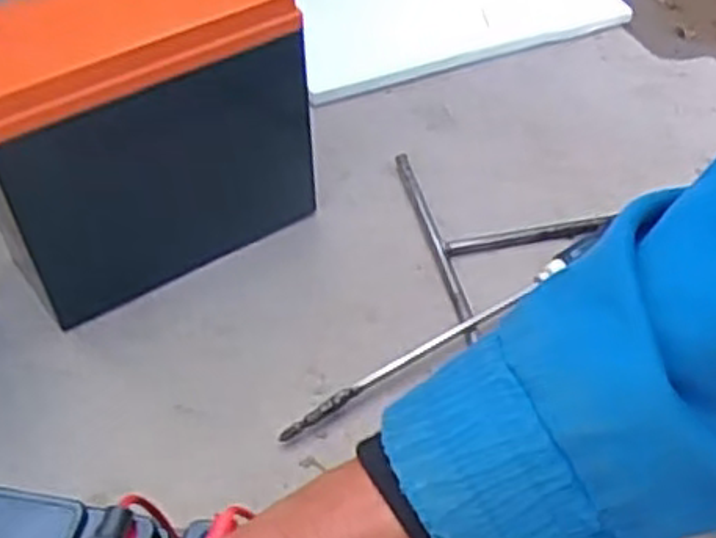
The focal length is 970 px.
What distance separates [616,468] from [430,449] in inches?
1.94

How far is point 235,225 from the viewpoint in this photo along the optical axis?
2.138 ft

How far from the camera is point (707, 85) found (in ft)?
2.624

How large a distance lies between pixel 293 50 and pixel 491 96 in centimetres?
23.7

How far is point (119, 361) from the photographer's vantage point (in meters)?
0.596

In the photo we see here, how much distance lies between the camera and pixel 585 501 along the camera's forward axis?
0.250 meters

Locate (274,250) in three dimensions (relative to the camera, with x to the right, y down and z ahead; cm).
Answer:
(-5.4, -1.2, 65.9)

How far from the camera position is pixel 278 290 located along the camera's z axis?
0.635 metres

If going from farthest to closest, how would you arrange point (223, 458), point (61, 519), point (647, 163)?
point (647, 163), point (223, 458), point (61, 519)

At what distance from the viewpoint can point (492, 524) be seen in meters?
0.247

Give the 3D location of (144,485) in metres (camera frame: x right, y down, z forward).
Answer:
(-0.113, 0.116, 0.534)

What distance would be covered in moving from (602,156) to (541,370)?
0.512m

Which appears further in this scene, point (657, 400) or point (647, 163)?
point (647, 163)

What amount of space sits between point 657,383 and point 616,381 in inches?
0.42

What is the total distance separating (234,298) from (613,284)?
392 mm

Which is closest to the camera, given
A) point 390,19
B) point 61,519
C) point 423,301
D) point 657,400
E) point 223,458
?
point 657,400

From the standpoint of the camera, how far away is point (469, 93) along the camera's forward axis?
0.775 m

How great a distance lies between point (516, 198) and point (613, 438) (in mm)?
456

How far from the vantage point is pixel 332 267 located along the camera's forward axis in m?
0.645

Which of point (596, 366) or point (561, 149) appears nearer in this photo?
point (596, 366)

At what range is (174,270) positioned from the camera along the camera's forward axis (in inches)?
25.22

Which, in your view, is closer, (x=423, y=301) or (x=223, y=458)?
(x=223, y=458)

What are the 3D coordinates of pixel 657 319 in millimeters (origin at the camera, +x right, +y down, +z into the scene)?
(80, 13, 253)
